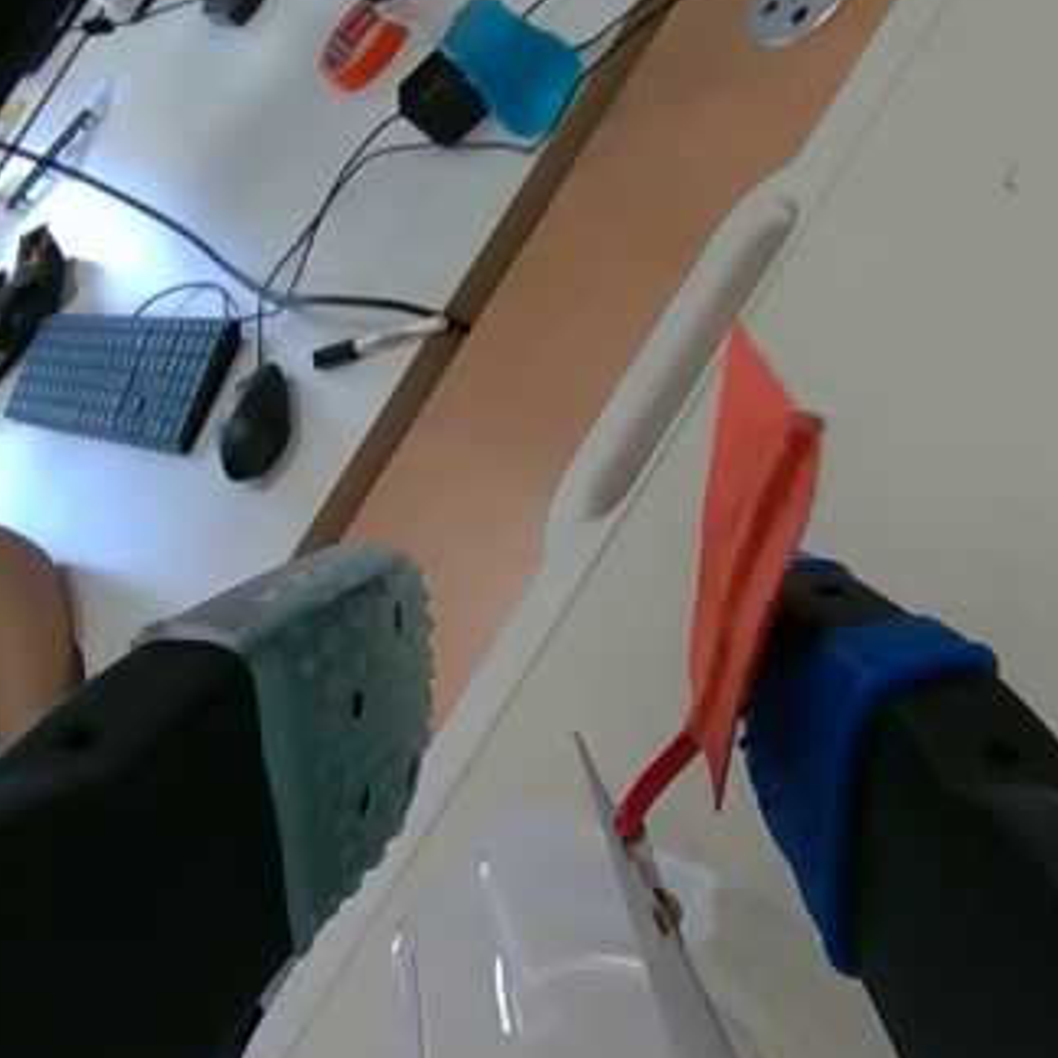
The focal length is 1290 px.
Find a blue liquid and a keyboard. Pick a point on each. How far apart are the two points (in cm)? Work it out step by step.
Blue liquid: at (524, 70), depth ≈ 85.3 cm
Keyboard: at (102, 377), depth ≈ 114.6 cm
Gap in the image plane ≈ 45.0 cm
Depth gap = 114.6 − 85.3 = 29.3 cm
Straight-line distance = √(gap in the image plane² + depth gap²) = √(45.0² + 29.3²) = 53.7 cm
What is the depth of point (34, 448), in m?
1.212
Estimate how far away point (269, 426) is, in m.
0.911
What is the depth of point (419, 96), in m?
0.906
